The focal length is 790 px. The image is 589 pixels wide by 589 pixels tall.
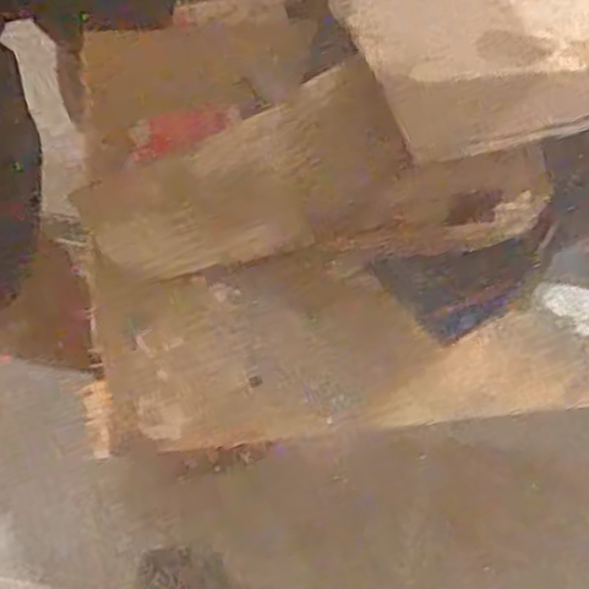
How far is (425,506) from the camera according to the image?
3.309 ft

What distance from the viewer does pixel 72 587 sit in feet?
3.347

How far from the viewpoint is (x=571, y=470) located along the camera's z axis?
0.992 m

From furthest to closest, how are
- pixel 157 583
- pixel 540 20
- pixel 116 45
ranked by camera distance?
pixel 157 583 > pixel 116 45 > pixel 540 20

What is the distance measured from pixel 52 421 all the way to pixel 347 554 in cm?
42.9

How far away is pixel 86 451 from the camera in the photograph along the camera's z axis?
43.33 inches

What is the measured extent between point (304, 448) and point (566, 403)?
0.616 m

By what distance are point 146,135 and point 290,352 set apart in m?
0.164

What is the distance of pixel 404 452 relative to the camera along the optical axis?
1034mm

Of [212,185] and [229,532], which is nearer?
[212,185]

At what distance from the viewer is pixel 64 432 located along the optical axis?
3.646ft

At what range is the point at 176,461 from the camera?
108.2 cm

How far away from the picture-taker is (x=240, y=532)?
1.034 m

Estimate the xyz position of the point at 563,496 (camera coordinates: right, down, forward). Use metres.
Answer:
(0.344, 0.257, 0.983)

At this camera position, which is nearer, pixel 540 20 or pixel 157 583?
pixel 540 20

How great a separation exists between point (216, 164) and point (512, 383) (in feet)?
0.756

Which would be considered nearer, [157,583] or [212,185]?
[212,185]

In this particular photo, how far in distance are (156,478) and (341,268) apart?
686 mm

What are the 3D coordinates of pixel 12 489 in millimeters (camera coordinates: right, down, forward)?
(-351, 246, 1081)

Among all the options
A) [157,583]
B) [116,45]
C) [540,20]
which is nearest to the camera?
[540,20]

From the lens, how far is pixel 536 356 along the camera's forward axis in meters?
0.482

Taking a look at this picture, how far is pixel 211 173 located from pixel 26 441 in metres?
0.724

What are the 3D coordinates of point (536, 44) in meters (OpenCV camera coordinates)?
(0.143, -0.148, 0.446)
